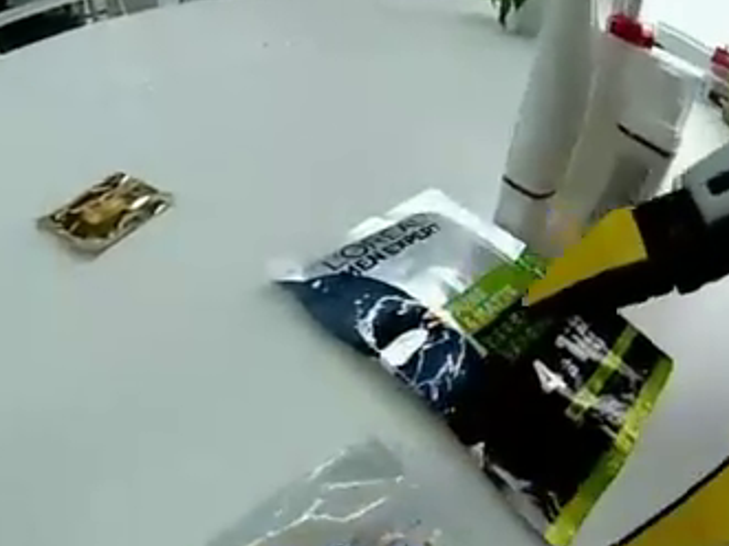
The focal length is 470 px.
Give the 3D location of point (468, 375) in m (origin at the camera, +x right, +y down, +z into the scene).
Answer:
(0.039, 0.037, 0.167)

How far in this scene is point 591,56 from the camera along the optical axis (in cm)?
17.0

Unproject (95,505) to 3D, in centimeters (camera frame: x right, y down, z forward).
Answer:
(-8.3, 7.1, 11.4)

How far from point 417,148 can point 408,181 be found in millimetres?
49

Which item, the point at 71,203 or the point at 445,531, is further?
the point at 71,203

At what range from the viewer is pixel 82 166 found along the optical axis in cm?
27.0

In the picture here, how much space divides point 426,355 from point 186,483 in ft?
0.317

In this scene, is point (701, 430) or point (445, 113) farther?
point (445, 113)

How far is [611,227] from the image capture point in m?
0.134

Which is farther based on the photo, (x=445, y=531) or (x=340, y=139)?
(x=340, y=139)

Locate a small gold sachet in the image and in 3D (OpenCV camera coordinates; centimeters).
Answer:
[104,212], at (-14.1, -3.8, 22.7)

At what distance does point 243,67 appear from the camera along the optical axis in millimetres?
441

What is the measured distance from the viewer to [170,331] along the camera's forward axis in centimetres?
17.1

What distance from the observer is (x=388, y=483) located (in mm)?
135

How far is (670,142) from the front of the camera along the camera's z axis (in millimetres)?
168

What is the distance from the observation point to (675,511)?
84 millimetres

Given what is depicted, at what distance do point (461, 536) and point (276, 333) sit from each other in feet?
0.331

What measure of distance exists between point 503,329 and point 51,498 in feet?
0.595

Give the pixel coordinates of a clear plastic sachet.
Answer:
(318, 505)
